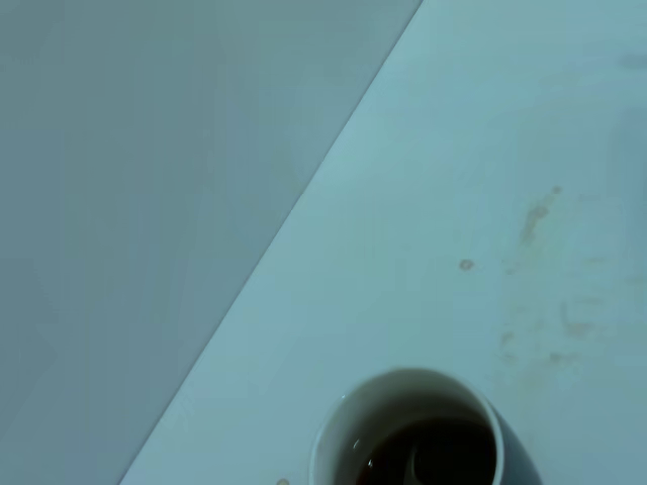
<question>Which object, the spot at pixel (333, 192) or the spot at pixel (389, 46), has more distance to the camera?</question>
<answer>The spot at pixel (389, 46).</answer>
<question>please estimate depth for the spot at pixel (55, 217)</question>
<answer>Around 34.8 centimetres.</answer>
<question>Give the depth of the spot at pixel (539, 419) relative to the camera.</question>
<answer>Around 31.5 centimetres.</answer>
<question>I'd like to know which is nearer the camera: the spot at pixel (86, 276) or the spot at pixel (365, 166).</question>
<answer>The spot at pixel (86, 276).</answer>
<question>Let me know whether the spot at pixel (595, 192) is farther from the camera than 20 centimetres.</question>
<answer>Yep.</answer>
